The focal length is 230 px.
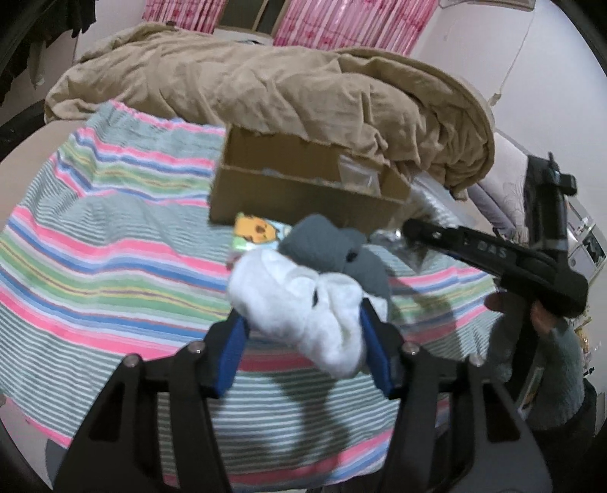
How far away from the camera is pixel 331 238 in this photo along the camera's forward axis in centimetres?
17.2

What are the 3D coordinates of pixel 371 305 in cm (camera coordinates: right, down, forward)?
(3.3, 2.9, 10.7)

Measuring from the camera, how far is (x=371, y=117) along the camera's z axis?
0.423m

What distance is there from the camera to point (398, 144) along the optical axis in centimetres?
45.6

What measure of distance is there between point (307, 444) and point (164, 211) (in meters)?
0.244

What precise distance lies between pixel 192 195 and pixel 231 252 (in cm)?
12.9

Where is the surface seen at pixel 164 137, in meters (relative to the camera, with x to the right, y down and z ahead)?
(-0.208, -0.163, 0.278)

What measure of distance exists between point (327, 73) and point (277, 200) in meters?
0.405

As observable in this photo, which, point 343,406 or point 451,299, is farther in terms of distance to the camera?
point 451,299

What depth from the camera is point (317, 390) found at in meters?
0.140

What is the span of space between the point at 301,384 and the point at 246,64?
0.585 m

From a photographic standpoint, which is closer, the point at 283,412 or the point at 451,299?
the point at 283,412

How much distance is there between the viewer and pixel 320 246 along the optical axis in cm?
16.7

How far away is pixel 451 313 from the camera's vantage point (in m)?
0.256

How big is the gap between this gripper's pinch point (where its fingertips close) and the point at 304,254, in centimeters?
4.5

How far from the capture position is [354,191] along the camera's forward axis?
0.219 meters

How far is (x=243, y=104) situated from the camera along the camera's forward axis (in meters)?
0.363

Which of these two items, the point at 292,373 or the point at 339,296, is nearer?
the point at 339,296

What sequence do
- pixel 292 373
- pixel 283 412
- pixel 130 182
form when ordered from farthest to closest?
pixel 130 182, pixel 292 373, pixel 283 412

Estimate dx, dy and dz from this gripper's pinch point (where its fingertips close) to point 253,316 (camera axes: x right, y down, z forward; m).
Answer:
(-0.021, -0.003, -0.032)

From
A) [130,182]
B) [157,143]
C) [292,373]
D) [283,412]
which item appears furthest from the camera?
[157,143]

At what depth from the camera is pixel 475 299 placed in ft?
1.082

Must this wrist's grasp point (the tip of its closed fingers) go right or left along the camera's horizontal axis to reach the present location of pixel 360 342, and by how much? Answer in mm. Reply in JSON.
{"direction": "right", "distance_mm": 27}

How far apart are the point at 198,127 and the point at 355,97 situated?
0.301 meters

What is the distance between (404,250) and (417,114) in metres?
0.407

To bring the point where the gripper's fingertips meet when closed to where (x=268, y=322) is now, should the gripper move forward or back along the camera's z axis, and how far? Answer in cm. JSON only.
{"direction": "back", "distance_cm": 3.3}

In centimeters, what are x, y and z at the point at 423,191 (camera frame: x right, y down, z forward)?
(11.0, -4.9, 18.7)
